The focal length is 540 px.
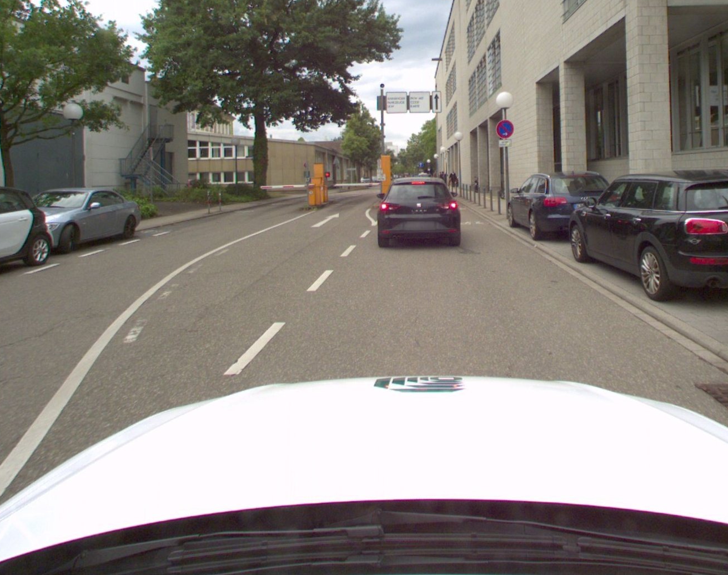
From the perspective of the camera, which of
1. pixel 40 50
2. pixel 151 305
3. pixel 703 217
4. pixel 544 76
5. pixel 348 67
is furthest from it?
pixel 348 67

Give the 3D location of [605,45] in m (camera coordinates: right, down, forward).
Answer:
(6.61, -6.39, 13.21)

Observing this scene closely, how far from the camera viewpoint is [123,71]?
64.2ft

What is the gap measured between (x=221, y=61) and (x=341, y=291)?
2830cm

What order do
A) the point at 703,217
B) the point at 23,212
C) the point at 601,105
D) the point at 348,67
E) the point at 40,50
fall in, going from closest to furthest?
1. the point at 703,217
2. the point at 23,212
3. the point at 40,50
4. the point at 601,105
5. the point at 348,67

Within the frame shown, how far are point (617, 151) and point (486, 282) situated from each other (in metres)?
16.2

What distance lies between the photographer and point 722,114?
40.3 feet

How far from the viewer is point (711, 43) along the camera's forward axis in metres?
12.3

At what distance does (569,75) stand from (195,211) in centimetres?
1814

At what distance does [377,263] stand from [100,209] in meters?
8.07

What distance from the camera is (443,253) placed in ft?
33.4

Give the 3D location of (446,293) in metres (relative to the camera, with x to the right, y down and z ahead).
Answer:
(1.08, 0.07, 6.99)

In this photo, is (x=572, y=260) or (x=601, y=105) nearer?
(x=572, y=260)

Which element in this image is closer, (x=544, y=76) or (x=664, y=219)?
(x=664, y=219)

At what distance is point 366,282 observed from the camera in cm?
778

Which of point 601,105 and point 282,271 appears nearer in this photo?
point 282,271

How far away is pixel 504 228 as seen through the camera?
1464cm

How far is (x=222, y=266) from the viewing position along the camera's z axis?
31.9 ft

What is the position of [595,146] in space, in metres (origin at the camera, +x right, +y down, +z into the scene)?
(9.56, -5.59, 20.80)

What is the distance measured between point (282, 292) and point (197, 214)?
1815 cm

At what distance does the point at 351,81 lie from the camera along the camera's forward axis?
33.8 meters

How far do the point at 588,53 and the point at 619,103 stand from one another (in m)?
5.43

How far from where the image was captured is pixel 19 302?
25.2 feet
